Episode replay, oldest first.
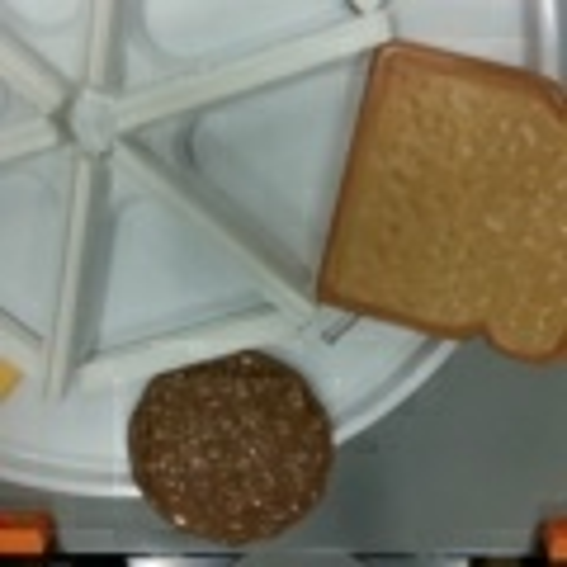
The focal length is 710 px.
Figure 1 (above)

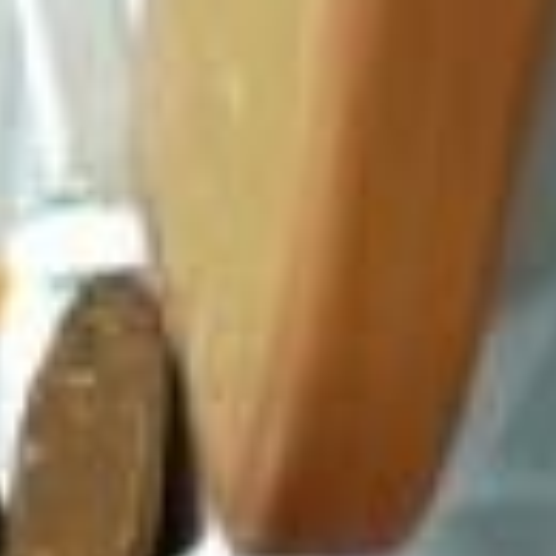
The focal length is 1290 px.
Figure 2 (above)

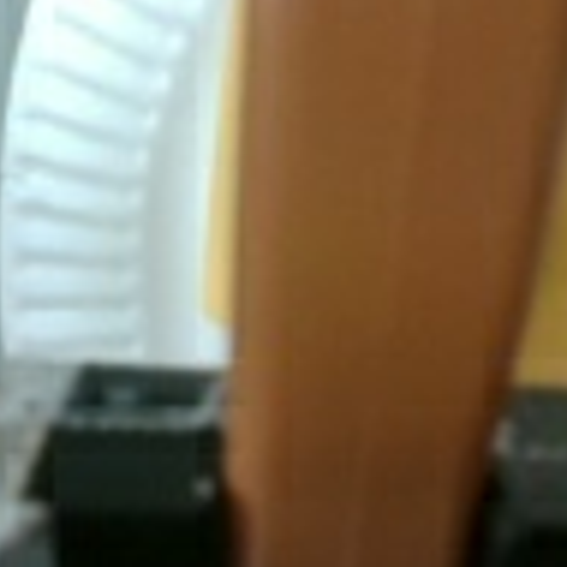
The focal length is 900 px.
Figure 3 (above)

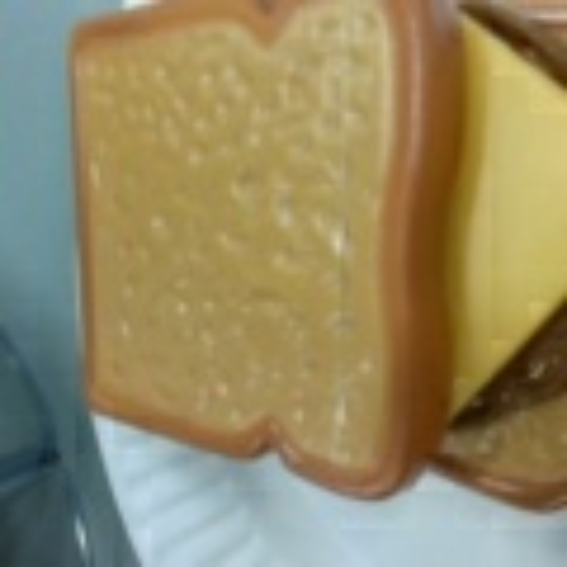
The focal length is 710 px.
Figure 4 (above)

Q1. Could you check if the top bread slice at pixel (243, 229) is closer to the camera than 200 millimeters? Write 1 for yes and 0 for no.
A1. 1

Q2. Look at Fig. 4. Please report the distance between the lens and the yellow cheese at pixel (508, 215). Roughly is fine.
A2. The camera is 108 millimeters from the yellow cheese at pixel (508, 215).

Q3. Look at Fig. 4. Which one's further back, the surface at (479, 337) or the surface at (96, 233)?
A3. The farther one is the surface at (96, 233).

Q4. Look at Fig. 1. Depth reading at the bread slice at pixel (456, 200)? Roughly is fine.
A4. Roughly 210 millimeters from the viewpoint.

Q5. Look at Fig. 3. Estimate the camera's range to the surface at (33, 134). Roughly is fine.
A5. Around 173 millimeters.

